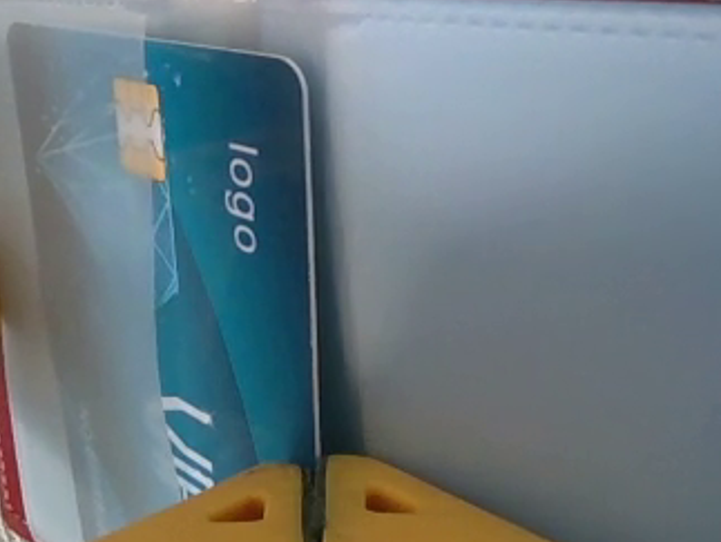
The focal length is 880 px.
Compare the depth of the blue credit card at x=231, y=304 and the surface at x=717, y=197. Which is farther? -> the blue credit card at x=231, y=304
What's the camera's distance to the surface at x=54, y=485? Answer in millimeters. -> 145 millimeters
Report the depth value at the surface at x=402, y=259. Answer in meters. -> 0.086 meters
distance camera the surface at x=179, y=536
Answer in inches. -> 3.0 inches
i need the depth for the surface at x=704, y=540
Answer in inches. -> 3.1 inches
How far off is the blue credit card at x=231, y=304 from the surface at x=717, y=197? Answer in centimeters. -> 5.4 centimeters
